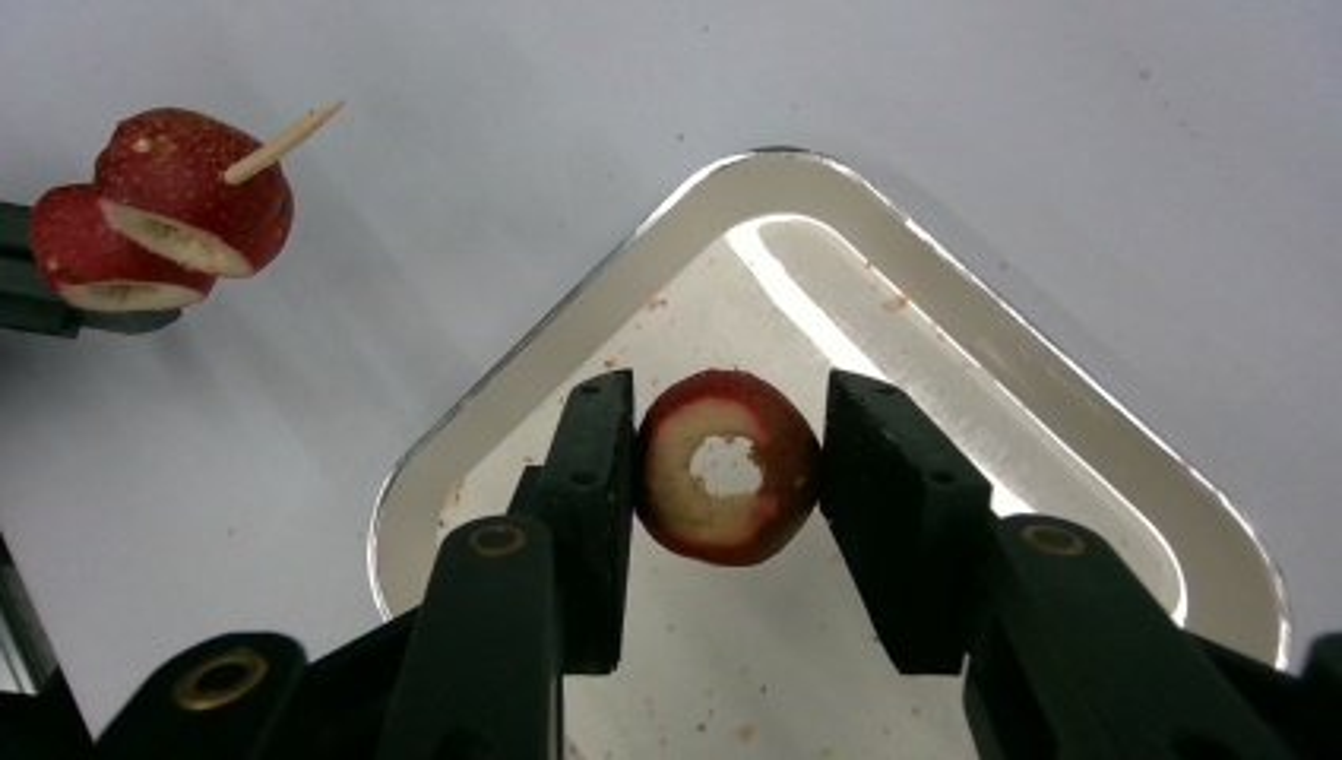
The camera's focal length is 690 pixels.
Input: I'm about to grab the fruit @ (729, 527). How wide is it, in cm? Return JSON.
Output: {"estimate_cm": 2.2}
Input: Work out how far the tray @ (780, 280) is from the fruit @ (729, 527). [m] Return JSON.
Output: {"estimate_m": 0.098}
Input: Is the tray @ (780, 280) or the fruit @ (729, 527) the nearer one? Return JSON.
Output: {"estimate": "fruit"}
